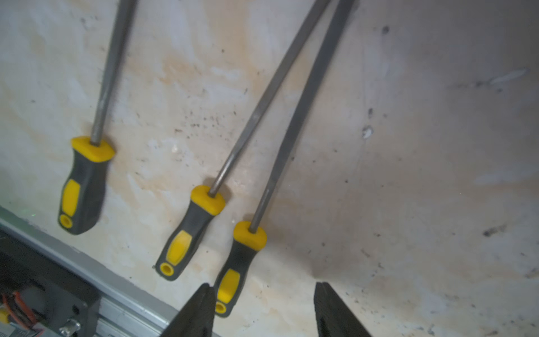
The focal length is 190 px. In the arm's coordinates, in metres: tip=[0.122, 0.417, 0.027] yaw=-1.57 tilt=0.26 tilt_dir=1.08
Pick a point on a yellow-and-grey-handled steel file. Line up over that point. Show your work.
Yellow-and-grey-handled steel file: pixel (242, 256)
Going straight down, the gripper lands at: (272, 263)
Gap right in the picture ≈ -0.014 m
Gap up in the picture ≈ 0.011 m
Picture right, in the arm's axes = (cos(yaw), sin(yaw)) = (cos(-1.57), sin(-1.57)) = (0.001, -1.000)
Picture up, in the arm's axes = (-sin(yaw), cos(yaw)) = (1.000, 0.001)
Move = gap right × picture right + gap up × picture up = -0.014 × (0.001, -1.000) + 0.011 × (1.000, 0.001) = (0.011, 0.014) m
New position = tip + move = (0.122, 0.417) + (0.011, 0.014) = (0.133, 0.431) m
Distance to move = √(0.011² + 0.014²) = 0.018 m
Already lined up (within 0.02 m)? 0.018 < 0.02, so yes
